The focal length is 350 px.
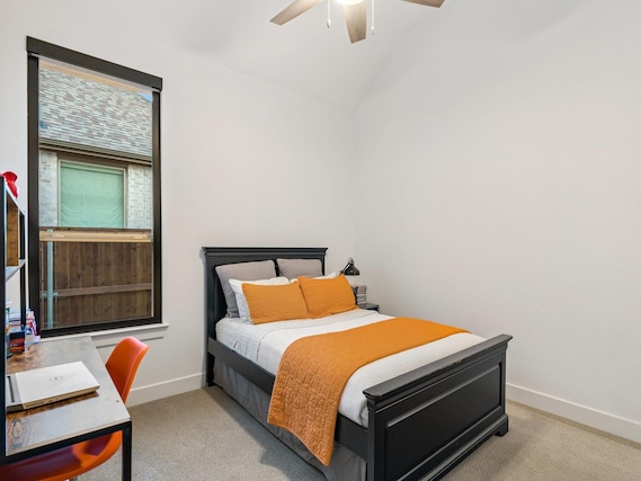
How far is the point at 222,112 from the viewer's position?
320cm

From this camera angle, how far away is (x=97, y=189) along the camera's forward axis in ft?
9.47

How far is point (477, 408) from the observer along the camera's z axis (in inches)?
84.9

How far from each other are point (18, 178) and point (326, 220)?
2.72m

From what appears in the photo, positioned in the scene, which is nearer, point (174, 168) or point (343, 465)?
point (343, 465)

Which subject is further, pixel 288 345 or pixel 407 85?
pixel 407 85

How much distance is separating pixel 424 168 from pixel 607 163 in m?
1.45

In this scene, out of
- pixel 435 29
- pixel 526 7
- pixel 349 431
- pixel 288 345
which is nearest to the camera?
pixel 349 431

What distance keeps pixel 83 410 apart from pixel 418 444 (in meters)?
1.49

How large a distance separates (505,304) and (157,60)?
3.52 metres

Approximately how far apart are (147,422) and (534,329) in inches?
118

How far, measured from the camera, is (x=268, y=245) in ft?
11.5

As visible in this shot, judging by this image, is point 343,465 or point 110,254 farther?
point 110,254

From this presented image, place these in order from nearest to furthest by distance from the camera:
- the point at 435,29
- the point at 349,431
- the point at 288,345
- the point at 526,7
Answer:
the point at 349,431, the point at 288,345, the point at 526,7, the point at 435,29

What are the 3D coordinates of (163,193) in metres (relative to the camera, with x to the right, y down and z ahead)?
(-1.30, -0.39, 2.85)

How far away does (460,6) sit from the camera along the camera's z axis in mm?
3232

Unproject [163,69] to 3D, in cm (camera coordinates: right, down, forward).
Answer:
(-130, -142, 286)

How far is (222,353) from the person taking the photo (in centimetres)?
281

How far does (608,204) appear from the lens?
8.05ft

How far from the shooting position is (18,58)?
2.27 m

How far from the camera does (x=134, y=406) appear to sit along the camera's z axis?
2.70 meters

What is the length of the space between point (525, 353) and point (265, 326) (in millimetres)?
2091

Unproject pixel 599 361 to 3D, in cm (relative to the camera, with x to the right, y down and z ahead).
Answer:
(196, 85, 249)
